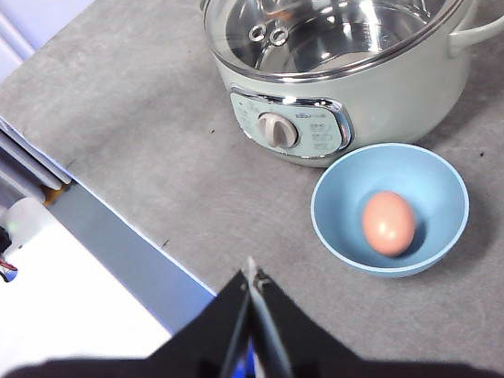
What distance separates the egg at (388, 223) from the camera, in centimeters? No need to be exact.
34 centimeters
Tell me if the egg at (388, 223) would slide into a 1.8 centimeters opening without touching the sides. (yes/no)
no
